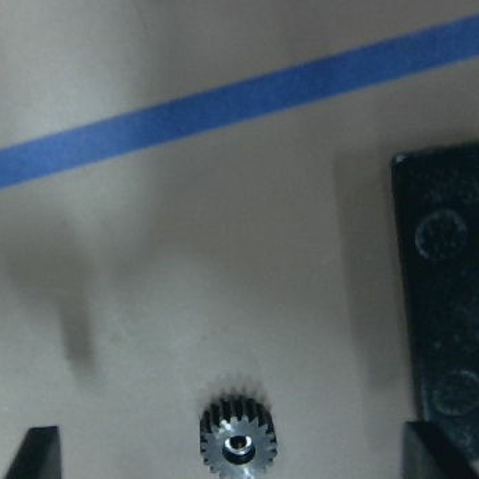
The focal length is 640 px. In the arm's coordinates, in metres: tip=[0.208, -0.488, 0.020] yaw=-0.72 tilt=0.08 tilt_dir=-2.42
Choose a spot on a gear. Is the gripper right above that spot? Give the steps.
Gear: at (238, 438)
Spot straight below the gripper: (224, 402)
Error right in the picture ≈ 0.004 m
Error up in the picture ≈ -0.009 m
Picture right, in the arm's axes = (cos(yaw), sin(yaw)) = (cos(-0.72), sin(-0.72)) = (0.752, -0.659)
Picture up, in the arm's axes = (-sin(yaw), cos(yaw)) = (0.659, 0.752)
Move = error right * picture right + error up * picture up = 0.004 * (0.752, -0.659) + (-0.009) * (0.659, 0.752) = (-0.003, -0.009) m
Goal = tip + move = (0.208, -0.488) + (-0.003, -0.009) = (0.205, -0.497) m
Distance to move = sqrt((-0.003)^2 + (-0.009)^2) = 0.009 m
Lined up (within 0.02 m)? 0.009 < 0.02, so yes
